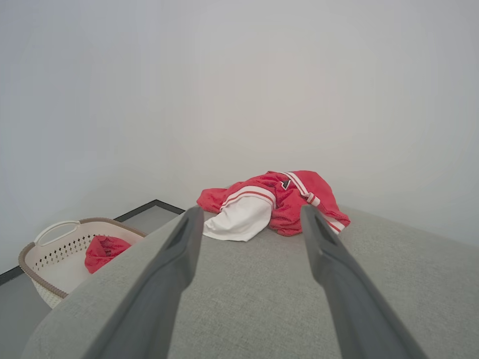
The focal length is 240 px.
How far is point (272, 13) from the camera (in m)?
0.623
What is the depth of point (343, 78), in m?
0.618
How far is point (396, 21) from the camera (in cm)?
53.0
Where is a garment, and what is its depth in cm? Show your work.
Location: (262, 201)
Edge pixels: (270, 171), (275, 229)
Apparent size = √((275 - 270)² + (229 - 171)²) = 58 px
Real size ≈ 9.3 cm
Depth = focal length · real size / apparent size = 240 · 9.3 / 58 = 38.5 cm
